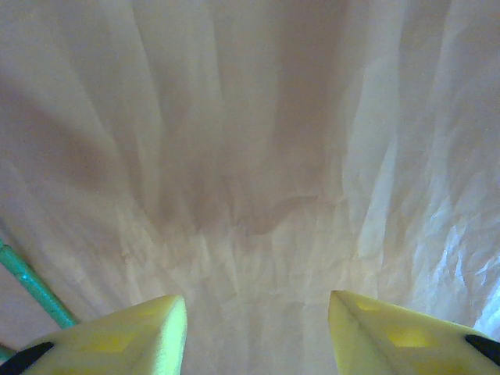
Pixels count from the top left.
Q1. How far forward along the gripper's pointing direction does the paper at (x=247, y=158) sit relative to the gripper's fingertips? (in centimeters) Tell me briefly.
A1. About 1.5 centimeters.

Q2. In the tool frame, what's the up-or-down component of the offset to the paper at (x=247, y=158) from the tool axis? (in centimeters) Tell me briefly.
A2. That's 4.3 centimeters up, gripper frame.

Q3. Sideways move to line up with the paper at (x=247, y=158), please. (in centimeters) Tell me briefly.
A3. It comes to 0.3 centimeters left.

